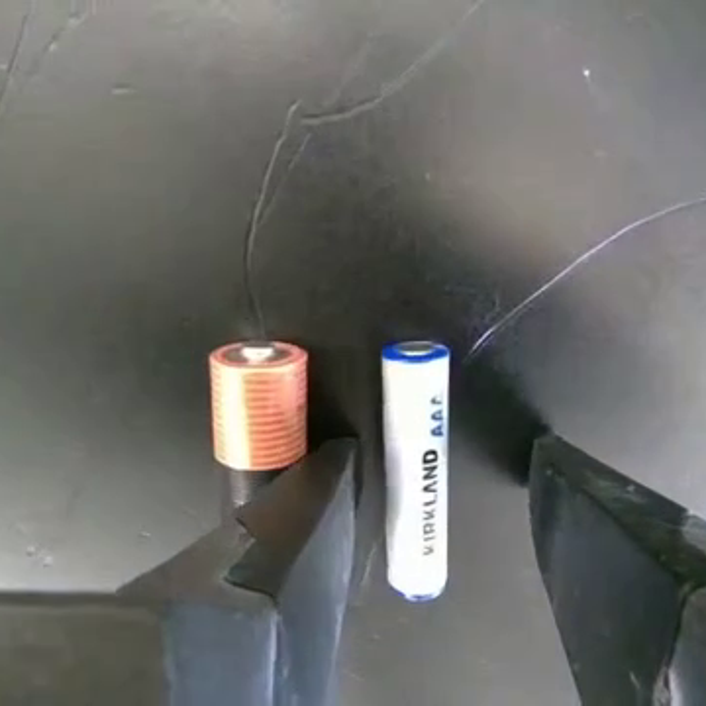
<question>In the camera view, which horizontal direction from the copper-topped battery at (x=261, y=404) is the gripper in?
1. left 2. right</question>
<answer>2.</answer>
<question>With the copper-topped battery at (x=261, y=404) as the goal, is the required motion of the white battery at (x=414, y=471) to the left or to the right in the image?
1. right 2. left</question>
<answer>2.</answer>
